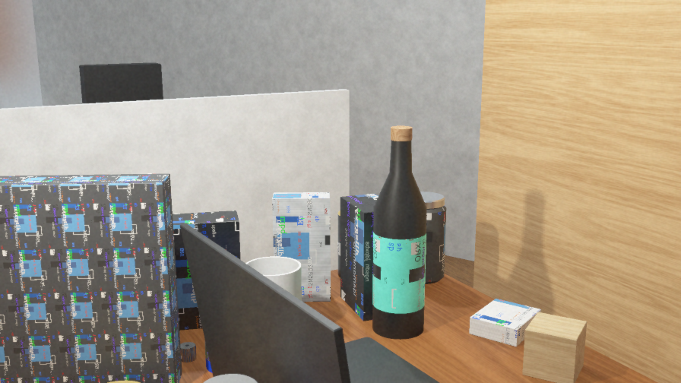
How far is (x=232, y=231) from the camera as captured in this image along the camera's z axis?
41.15 inches

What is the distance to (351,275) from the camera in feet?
3.701

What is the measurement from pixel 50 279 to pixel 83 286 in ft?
0.125

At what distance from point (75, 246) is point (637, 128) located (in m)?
0.819

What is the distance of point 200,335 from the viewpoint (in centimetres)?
104.8

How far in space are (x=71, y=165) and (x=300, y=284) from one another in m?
0.558

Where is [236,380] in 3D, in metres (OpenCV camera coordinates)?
(-0.099, 0.180, 0.684)

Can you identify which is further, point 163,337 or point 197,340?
point 197,340

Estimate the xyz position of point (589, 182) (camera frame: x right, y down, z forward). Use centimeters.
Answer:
(41.3, -1.4, 119.3)

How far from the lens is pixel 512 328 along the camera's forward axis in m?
1.006

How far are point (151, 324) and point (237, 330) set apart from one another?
0.516ft

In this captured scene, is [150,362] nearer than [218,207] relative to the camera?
Yes

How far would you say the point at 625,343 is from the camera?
116.6 centimetres

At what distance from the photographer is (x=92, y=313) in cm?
85.5

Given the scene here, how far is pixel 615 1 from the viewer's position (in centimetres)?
110.6

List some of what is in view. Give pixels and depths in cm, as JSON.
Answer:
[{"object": "gear", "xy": [188, 352], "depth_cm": 96.3}, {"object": "box", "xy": [502, 321], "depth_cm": 102.6}, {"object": "block", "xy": [554, 348], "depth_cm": 90.1}, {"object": "bottle", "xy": [399, 246], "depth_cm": 100.0}]

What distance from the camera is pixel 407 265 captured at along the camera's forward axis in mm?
1008

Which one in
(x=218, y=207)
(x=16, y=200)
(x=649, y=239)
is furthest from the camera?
(x=218, y=207)
